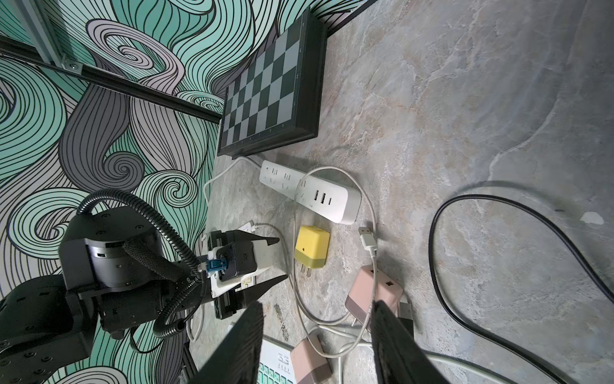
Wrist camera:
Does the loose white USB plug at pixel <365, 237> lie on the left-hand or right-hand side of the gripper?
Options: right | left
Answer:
right
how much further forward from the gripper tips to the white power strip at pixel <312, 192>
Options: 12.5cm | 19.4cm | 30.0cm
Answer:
19.4cm
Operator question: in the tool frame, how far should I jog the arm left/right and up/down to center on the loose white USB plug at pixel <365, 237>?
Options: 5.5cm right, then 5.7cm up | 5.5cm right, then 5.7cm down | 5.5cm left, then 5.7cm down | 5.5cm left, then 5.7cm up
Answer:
5.5cm right, then 5.7cm down
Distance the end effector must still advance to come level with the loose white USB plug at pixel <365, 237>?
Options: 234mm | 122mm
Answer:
122mm
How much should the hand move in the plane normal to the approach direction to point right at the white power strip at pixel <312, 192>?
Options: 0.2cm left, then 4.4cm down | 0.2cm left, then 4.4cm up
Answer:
0.2cm left, then 4.4cm down
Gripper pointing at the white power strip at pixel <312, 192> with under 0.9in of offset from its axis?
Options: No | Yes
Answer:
No
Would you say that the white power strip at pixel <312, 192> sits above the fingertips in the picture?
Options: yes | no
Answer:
yes
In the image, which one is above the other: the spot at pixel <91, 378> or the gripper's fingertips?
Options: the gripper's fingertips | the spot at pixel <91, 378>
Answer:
the gripper's fingertips
